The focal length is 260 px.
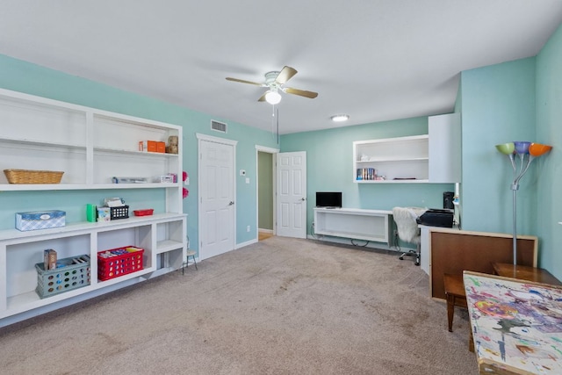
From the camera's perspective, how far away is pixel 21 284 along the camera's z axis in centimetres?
246

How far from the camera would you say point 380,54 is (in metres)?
2.37

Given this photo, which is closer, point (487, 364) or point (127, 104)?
point (487, 364)

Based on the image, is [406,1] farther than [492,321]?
Yes

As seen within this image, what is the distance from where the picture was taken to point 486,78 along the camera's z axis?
103 inches

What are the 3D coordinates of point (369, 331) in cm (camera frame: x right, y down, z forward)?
(78, 127, 225)

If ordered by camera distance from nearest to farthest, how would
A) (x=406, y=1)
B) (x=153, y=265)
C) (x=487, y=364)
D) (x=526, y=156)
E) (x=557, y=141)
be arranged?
(x=487, y=364)
(x=406, y=1)
(x=557, y=141)
(x=526, y=156)
(x=153, y=265)

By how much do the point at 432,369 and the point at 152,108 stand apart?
4.16 m

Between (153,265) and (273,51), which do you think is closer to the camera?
(273,51)

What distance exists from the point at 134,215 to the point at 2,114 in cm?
156

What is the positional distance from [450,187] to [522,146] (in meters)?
2.43

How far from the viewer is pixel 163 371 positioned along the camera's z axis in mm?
1776

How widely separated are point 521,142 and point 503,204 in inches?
26.1

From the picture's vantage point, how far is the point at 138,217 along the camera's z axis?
10.6ft

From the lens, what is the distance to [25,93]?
7.99 feet

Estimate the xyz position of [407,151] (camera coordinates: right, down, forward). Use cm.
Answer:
(236, -67, 478)

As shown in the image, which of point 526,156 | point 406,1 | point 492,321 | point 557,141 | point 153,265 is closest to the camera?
point 492,321

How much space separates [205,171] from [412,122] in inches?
151

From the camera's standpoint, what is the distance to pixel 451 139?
2961mm

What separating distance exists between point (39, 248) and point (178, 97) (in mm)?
2333

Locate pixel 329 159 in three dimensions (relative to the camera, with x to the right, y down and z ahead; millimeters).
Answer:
(1072, -618, 5625)

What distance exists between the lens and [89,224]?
2719 millimetres

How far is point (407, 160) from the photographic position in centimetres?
466
